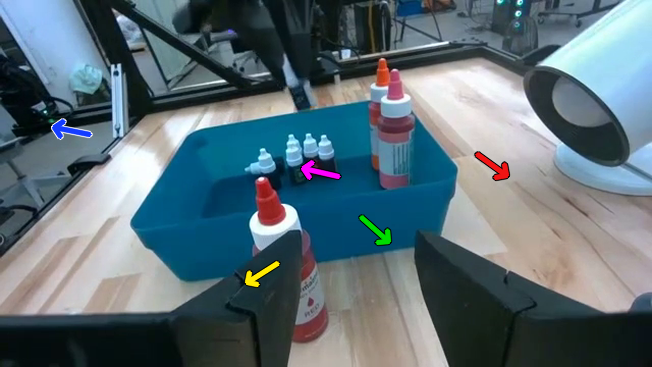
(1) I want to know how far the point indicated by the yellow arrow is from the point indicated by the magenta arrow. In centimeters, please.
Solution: 30.9
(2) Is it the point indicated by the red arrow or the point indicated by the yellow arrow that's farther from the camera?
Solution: point indicated by the red arrow
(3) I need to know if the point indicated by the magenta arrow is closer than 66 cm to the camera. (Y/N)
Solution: Y
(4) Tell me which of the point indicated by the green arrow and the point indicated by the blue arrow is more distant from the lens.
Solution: point indicated by the blue arrow
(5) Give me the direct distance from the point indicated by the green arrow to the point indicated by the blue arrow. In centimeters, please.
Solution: 76.6
